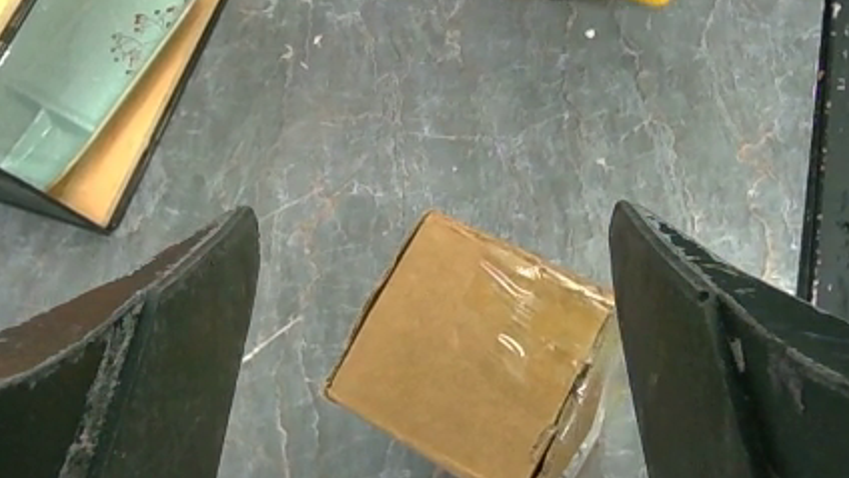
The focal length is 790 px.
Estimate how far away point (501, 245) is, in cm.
25.8
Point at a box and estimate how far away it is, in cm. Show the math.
Pixel: (479, 357)
Endpoints: (434, 462), (540, 258)
Size in pixels = sqrt((540 - 434)^2 + (462 - 258)^2) = 230 px
Actual size: about 7.0 cm
Distance = focal length * actual size / size in pixels = 790 * 7.0 / 230 = 24.0 cm
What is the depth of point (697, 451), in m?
0.102
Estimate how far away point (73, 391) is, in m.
0.087
